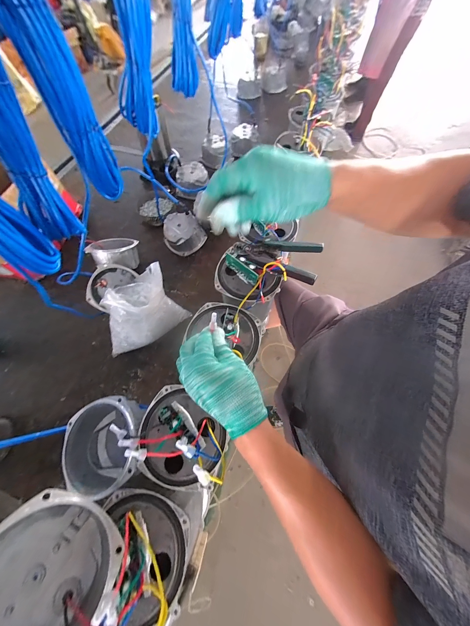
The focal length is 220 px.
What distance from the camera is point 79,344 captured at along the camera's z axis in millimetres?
632

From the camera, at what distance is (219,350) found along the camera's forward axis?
302 mm

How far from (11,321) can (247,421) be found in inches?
31.39

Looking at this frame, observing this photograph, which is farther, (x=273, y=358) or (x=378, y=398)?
(x=273, y=358)

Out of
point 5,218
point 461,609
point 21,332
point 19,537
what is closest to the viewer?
point 461,609

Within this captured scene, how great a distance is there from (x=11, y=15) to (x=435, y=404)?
2.003 ft

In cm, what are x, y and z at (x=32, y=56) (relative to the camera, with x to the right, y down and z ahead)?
(-26.9, -34.1, 28.8)

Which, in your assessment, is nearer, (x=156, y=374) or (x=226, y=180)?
(x=226, y=180)

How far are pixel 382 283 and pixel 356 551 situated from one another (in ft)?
2.371

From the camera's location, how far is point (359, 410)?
254mm

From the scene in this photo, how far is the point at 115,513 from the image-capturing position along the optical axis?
11.23 inches

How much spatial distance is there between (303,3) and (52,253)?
8.432 feet

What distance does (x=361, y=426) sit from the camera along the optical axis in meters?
0.240

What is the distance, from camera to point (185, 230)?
0.714m

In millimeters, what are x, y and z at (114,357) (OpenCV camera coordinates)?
(-339, 124, 608)

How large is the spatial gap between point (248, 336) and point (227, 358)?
0.327ft

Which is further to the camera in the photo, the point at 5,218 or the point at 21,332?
the point at 21,332

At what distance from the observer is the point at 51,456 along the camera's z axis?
0.544 m

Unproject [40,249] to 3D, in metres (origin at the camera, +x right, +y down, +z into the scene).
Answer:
(-0.323, -0.106, 0.360)

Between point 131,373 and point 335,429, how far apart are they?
0.525 metres

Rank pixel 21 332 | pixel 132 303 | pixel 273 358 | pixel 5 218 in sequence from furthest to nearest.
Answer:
1. pixel 273 358
2. pixel 21 332
3. pixel 132 303
4. pixel 5 218

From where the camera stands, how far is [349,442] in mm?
242

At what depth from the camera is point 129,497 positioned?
0.987ft
